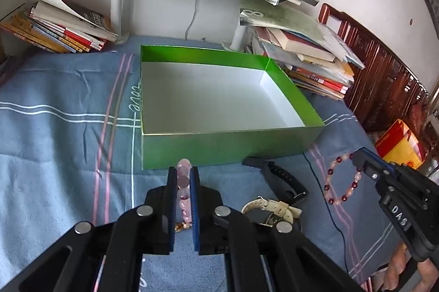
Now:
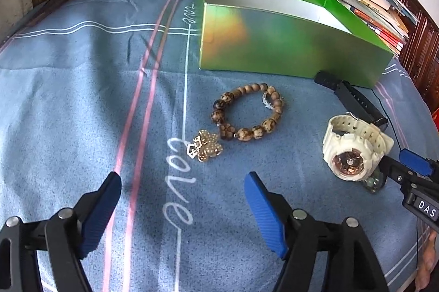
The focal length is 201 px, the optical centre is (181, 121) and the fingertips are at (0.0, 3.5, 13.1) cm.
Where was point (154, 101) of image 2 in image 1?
[110, 201]
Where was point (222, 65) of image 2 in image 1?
[160, 164]
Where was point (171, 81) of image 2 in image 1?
[121, 182]
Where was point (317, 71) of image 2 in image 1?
[247, 154]
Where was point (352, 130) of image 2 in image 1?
[264, 207]
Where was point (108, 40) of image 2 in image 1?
[66, 131]
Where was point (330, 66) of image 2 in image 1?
[262, 144]
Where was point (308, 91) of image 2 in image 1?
[234, 176]
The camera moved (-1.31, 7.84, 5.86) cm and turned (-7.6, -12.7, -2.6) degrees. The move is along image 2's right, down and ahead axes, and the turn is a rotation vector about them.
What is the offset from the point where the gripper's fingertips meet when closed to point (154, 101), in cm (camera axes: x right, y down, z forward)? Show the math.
In image 1: (110, 201)
Lens distortion: too large to triangulate
Depth by eye ≈ 17.4 cm
Right of the camera = (x - centre x) × depth / focal length = (154 - 181) × 17.4 / 201 = -2.3 cm
Down from the camera = (y - centre y) × depth / focal length = (101 - 121) × 17.4 / 201 = -1.7 cm
From the fingertips = (right, down, depth) - fingertips = (-2.3, -1.7, 17.4) - (0.0, 3.5, 13.1) = (-2.3, -5.2, 4.3) cm
Is that point where the fingertips would close? no
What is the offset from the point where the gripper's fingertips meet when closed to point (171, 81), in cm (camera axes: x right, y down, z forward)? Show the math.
In image 1: (121, 182)
Lens distortion: too large to triangulate
Depth by eye ≈ 18.9 cm
Right of the camera ≈ -1.0 cm
Down from the camera ≈ -3.9 cm
From the fingertips = (right, down, depth) - fingertips = (-1.0, -3.9, 18.9) - (0.0, 3.5, 13.1) = (-1.0, -7.4, 5.8) cm
Is that point where the fingertips would close? no
